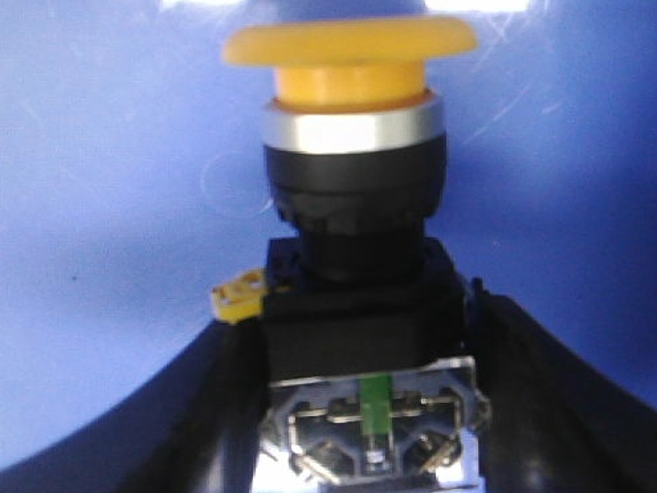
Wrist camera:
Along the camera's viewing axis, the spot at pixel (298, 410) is 116 mm out.
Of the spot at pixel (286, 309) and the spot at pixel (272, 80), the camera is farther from the spot at pixel (272, 80).
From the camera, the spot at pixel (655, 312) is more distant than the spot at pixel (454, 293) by 42 mm.
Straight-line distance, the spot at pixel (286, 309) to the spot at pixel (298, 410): 19 mm.
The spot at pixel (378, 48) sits 94 mm from the camera.
